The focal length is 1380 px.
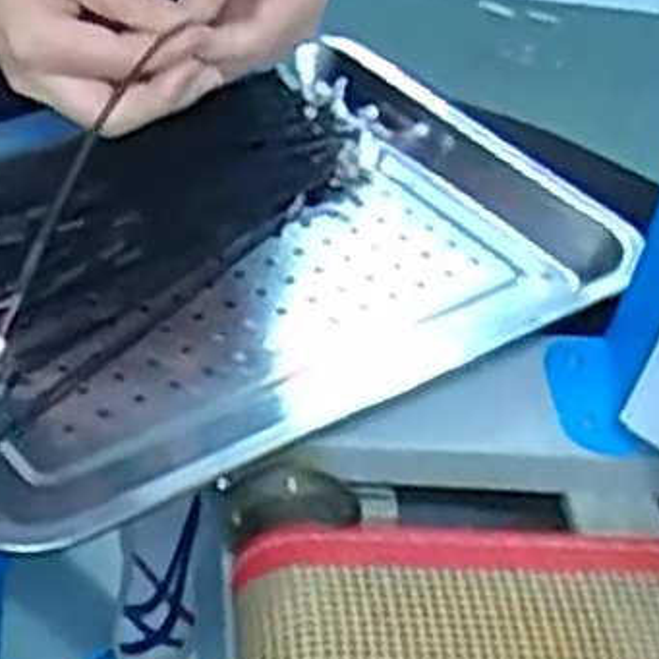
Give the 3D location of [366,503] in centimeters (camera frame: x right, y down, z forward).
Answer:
(1.7, 8.3, 65.4)

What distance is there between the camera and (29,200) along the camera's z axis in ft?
2.254

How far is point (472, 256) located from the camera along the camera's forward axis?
2.432ft

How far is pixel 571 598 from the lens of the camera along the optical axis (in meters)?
0.583

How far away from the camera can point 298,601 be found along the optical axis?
0.567 meters

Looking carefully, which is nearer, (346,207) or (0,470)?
(0,470)

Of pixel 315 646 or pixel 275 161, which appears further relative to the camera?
pixel 275 161

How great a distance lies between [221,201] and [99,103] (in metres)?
0.115

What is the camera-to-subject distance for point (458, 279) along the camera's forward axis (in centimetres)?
72.3

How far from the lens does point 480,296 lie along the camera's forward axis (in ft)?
2.331

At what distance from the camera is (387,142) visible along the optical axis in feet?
2.654

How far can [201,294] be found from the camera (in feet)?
2.278

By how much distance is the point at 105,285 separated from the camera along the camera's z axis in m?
0.685

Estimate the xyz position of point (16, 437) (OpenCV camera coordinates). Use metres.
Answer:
(-0.138, 0.047, 0.595)

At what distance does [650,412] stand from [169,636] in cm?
50.6

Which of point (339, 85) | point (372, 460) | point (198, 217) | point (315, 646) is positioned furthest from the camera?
point (339, 85)

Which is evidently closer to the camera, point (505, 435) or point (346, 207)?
point (505, 435)

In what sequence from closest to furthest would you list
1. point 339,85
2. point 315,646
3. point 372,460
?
point 315,646, point 372,460, point 339,85

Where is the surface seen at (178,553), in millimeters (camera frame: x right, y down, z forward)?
(-111, 165, 997)

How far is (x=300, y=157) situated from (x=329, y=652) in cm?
31.8

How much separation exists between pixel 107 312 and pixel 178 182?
0.103 meters

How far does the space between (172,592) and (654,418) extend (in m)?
0.484

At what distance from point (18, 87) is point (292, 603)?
0.280 metres
